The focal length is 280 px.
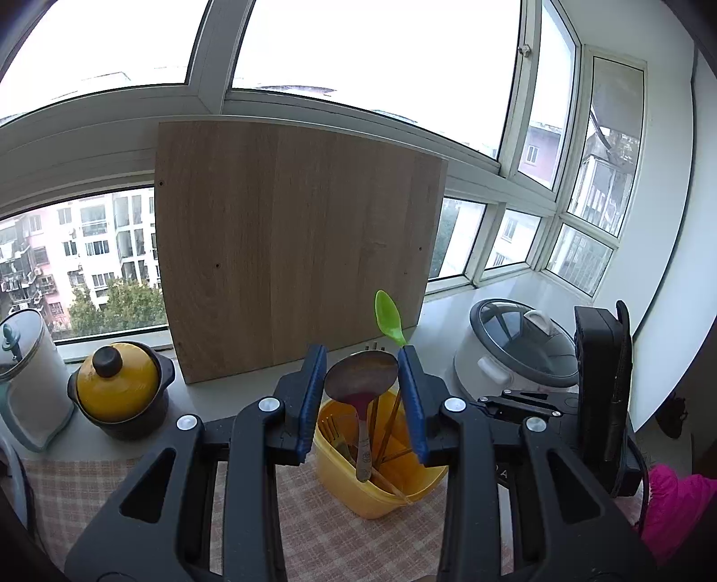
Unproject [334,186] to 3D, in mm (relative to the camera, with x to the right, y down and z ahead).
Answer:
(-42, -155, 423)

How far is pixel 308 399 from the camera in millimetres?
86

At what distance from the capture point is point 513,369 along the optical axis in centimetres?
37.7

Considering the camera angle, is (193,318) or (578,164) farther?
(578,164)

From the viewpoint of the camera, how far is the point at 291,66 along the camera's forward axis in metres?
0.368

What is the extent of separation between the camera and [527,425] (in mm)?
65

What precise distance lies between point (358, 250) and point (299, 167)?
0.188 m

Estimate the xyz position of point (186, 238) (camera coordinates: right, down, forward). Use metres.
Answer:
(-0.237, -0.060, 0.319)

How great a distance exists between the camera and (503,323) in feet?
1.670

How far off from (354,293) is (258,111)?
1.231 ft

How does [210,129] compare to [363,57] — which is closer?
[210,129]

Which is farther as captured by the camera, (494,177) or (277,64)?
(494,177)

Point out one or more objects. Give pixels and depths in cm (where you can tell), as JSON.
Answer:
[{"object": "glass lid", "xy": [27, 330]}, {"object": "yellow plastic utensil holder", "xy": [381, 493], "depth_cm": 19.1}, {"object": "fork", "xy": [337, 432], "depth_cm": 28.1}]

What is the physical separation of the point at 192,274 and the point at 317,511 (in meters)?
0.366

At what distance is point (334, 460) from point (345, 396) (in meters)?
0.150

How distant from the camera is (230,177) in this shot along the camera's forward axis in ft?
1.068

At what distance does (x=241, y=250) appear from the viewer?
1.232ft

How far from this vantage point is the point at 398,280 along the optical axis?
0.594 m
